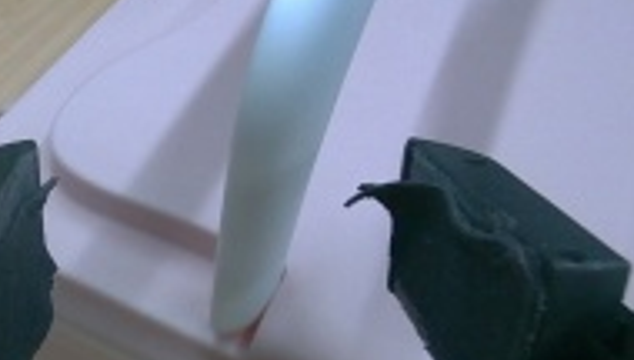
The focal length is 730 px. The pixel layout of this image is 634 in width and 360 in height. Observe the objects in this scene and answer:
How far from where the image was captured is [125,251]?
0.157m

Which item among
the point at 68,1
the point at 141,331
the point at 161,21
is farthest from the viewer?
the point at 68,1

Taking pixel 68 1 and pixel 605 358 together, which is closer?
pixel 605 358

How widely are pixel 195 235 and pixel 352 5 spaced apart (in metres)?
0.073

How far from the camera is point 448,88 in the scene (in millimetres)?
218

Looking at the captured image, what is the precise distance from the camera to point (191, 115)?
18.0 cm

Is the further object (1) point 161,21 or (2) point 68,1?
(2) point 68,1

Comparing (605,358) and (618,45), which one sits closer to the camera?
(605,358)

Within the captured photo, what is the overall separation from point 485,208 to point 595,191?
11.9cm

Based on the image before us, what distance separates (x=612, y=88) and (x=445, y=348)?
15.5cm

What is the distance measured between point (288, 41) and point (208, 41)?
10.6 centimetres

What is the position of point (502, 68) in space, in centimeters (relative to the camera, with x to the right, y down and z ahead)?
(5.2, -3.2, 22.8)

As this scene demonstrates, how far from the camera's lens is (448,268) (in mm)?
99

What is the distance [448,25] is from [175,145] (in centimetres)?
10.6

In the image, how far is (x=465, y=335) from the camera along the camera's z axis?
9.5cm

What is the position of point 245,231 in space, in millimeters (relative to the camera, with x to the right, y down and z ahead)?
(-12, 9, 123)

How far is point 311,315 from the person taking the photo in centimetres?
15.5

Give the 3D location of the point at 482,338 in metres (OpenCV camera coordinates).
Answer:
(0.019, 0.019, 0.092)

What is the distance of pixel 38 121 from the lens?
18.4 cm

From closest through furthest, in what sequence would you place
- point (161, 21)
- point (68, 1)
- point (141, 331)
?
point (141, 331) < point (161, 21) < point (68, 1)

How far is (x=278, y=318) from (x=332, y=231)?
29 mm

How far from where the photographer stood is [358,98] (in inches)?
8.19

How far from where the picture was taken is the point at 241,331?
14.6 centimetres
